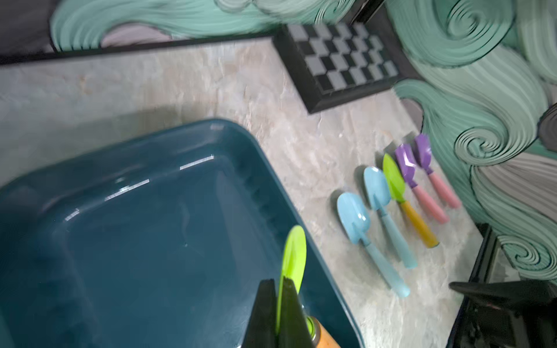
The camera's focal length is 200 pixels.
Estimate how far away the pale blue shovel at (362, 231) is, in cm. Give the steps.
Physical size ≈ 19.1 cm
Endpoints: (342, 194), (393, 290)
Size in pixels = √((393 - 342)² + (290 - 194)²) = 109 px
Distance = focal length × physical size / size in pixels = 200 × 19.1 / 109 = 35.0 cm
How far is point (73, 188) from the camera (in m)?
0.195
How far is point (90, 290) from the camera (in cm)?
19.8
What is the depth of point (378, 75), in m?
0.499
